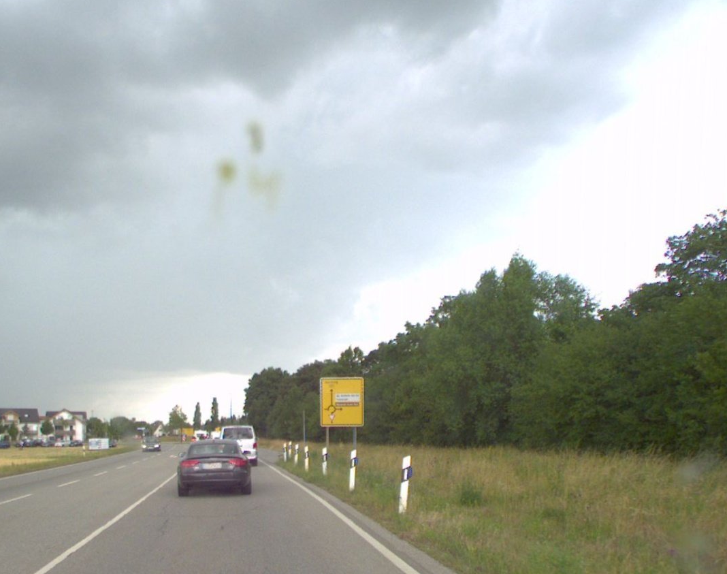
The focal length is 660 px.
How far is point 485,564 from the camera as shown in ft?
23.2

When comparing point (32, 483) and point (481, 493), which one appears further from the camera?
point (32, 483)

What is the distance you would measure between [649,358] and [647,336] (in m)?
0.84

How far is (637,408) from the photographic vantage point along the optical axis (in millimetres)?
23899

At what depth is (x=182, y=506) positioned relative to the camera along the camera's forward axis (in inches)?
509

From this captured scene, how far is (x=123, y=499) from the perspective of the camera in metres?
14.5

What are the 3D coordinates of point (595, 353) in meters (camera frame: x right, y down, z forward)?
(8.12, 2.53, 25.86)

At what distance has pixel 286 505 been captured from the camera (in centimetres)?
1288

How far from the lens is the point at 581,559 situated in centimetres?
754

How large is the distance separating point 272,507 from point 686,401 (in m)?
14.5

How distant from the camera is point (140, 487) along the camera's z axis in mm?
18180

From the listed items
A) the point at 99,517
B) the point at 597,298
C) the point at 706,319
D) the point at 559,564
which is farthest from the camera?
the point at 597,298

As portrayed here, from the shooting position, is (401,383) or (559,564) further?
(401,383)

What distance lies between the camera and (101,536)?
8859 millimetres

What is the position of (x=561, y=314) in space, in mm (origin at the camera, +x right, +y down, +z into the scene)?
(9270, 1585, 34845)

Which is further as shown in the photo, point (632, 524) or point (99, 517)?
point (99, 517)

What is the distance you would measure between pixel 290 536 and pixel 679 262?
113ft

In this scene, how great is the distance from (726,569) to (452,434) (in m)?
34.4

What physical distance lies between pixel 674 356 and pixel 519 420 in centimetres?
1261

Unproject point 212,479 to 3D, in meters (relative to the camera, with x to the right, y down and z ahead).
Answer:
(-3.49, 4.32, 14.49)

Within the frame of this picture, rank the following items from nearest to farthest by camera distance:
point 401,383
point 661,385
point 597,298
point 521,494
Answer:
point 521,494
point 661,385
point 597,298
point 401,383

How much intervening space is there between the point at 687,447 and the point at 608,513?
12.9 m

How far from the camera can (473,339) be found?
3696 centimetres
